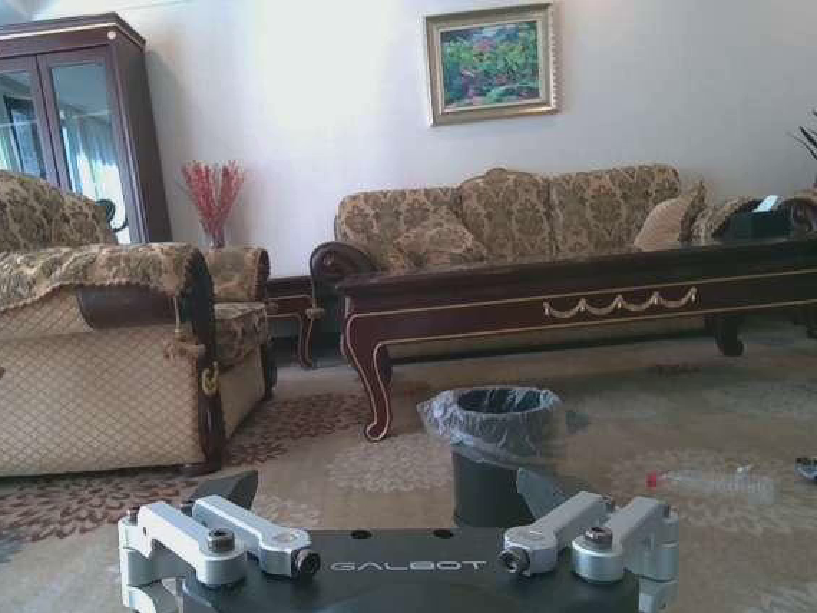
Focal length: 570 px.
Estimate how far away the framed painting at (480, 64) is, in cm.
350.5
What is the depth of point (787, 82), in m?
3.49
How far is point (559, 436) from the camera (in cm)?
110.4
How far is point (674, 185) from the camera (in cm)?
330.6
